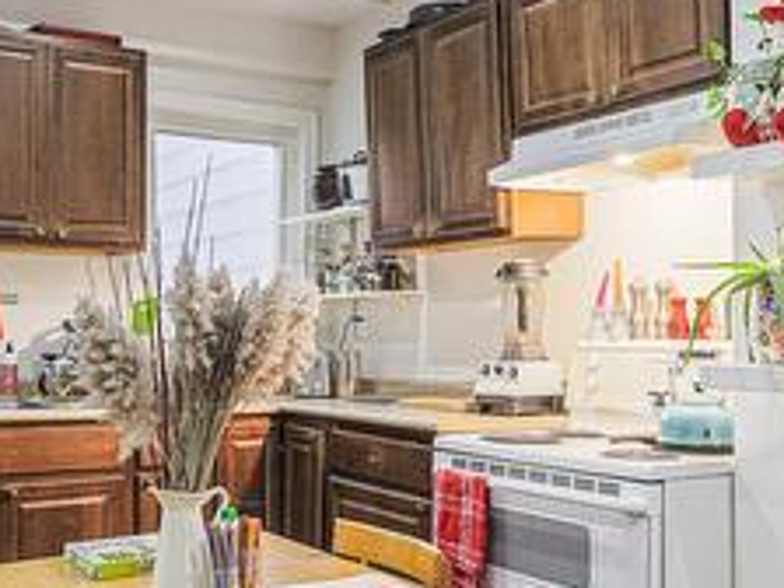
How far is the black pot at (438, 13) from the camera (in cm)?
366.2
